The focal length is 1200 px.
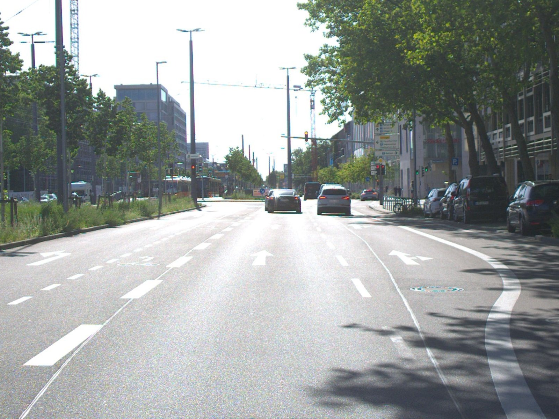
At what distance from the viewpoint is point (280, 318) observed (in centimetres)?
1368

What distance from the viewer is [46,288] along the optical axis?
56.7 feet

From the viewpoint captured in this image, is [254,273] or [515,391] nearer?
[515,391]

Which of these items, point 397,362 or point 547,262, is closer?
point 397,362

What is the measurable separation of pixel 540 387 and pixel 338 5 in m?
56.7

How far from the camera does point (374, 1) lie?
6328 cm

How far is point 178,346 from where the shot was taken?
1127 centimetres

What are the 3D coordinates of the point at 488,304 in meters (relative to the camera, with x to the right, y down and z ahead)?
(2.63, 1.19, 15.14)

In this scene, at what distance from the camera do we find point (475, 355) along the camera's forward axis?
35.1 ft

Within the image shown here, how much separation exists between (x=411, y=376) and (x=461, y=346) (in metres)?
1.83

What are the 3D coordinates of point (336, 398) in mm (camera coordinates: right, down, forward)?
(408, 1343, 8583)

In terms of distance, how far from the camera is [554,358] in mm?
10666

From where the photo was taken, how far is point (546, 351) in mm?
11006

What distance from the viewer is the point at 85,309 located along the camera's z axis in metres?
14.5

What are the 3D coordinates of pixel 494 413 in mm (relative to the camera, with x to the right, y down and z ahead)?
(1459, 1377, 8146)

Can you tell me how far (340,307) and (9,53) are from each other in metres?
19.3

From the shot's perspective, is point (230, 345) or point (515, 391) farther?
point (230, 345)

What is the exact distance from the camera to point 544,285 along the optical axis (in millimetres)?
17706

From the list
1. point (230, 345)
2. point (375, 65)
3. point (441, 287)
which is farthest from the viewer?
point (375, 65)

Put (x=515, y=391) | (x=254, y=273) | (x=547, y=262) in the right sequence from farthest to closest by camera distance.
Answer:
(x=547, y=262) → (x=254, y=273) → (x=515, y=391)

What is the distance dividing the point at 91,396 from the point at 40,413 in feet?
2.32

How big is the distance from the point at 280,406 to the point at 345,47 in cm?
6134

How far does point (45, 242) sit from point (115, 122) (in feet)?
78.0
